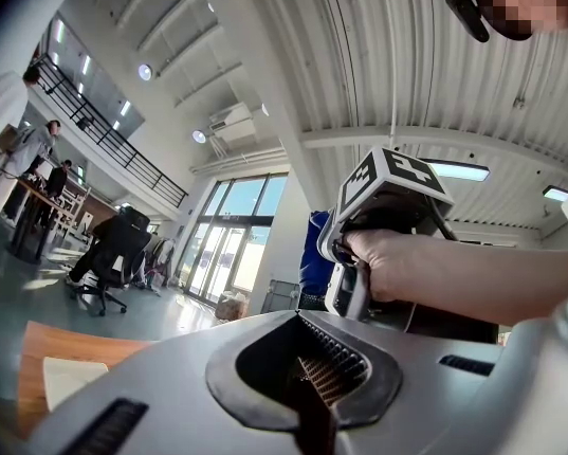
pixel (190,183) compared to pixel (260,252), nearer: Pixel (260,252).
depth reading for pixel (216,201): 6.17m.
measured depth of pixel (213,186): 6.59m.
pixel (173,281) behind pixel (292,96) (depth): 3.21m.
